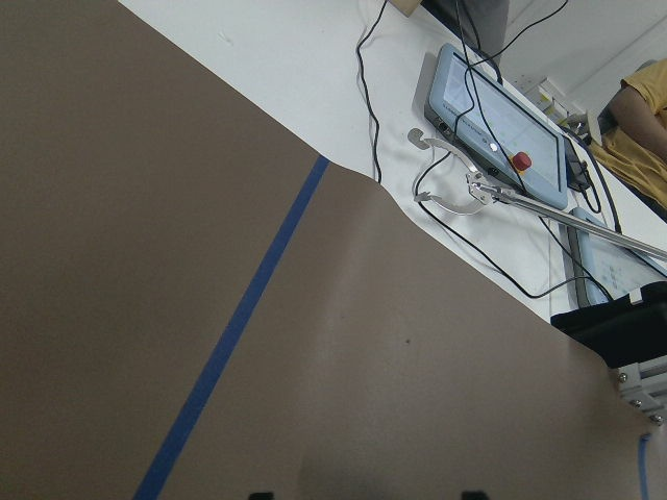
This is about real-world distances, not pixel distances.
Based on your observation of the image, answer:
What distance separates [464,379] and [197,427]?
0.693ft

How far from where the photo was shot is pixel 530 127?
87.6 centimetres

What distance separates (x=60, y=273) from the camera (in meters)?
0.25

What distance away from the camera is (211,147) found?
349 millimetres

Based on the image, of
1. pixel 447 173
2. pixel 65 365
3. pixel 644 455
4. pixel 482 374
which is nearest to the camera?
pixel 65 365

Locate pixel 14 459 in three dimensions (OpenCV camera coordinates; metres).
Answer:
(-0.138, 0.089, 0.207)

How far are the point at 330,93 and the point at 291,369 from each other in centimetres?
45.0

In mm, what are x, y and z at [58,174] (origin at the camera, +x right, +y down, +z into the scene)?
(-158, -45, 279)

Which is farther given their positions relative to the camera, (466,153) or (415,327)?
(466,153)

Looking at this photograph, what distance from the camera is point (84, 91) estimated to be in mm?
314

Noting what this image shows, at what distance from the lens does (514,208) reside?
762 mm

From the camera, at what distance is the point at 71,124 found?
29.8 cm

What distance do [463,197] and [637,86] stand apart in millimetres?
1347

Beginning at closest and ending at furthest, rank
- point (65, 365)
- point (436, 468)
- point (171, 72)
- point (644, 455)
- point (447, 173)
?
point (65, 365)
point (436, 468)
point (171, 72)
point (644, 455)
point (447, 173)

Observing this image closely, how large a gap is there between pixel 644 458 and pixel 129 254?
1.598 feet

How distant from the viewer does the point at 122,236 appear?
28.2cm

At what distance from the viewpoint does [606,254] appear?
0.82 meters

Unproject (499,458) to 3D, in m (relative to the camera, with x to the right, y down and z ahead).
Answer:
(0.122, 0.152, 0.358)

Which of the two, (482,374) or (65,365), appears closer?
(65,365)

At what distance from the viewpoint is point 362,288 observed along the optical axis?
36.3cm

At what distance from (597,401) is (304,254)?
0.32 metres

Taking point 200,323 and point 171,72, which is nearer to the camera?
point 200,323

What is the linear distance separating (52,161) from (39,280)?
7.6 centimetres
